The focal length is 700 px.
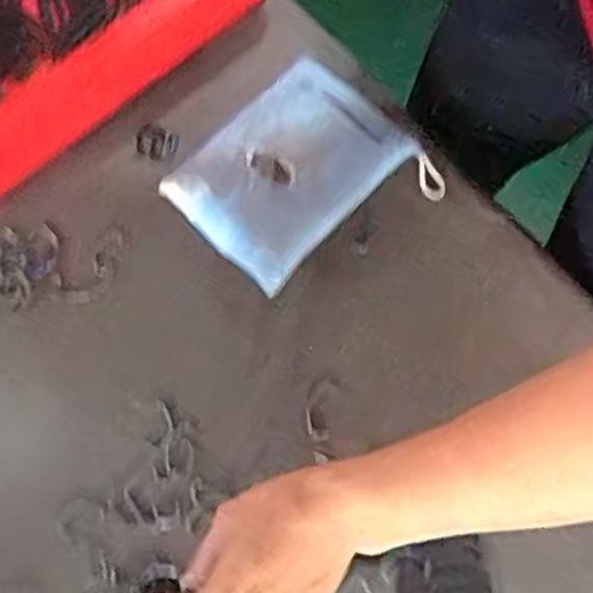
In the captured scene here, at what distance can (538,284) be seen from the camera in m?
0.53

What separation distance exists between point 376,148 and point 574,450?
0.958ft

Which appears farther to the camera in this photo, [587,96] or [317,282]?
[587,96]

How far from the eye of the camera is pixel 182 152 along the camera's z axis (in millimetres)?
550

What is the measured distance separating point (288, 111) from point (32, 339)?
0.26m

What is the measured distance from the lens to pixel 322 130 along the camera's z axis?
52.4 centimetres

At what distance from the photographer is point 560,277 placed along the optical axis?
0.53 metres

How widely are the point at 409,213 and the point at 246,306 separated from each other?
0.14m

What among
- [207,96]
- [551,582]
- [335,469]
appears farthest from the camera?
[207,96]

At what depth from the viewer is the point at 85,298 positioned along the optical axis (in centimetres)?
51.1

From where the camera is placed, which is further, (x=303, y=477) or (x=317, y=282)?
(x=317, y=282)

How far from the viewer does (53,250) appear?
50.8cm

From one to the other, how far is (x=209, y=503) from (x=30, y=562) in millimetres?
121

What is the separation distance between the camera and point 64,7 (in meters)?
0.57

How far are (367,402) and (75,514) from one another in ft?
0.69

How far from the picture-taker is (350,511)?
34.9cm

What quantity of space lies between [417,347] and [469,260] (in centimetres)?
7.7

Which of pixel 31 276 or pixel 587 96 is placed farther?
pixel 587 96

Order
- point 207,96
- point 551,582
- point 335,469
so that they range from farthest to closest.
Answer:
point 207,96 > point 551,582 > point 335,469

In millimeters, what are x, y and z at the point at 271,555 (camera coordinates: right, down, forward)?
(-14, 126, 364)

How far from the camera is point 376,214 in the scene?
0.54 metres

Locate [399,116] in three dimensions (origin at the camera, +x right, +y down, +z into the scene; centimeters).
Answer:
(8.0, -14.2, 54.3)

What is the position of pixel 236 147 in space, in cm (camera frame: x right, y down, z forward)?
(-4.6, -11.3, 51.6)
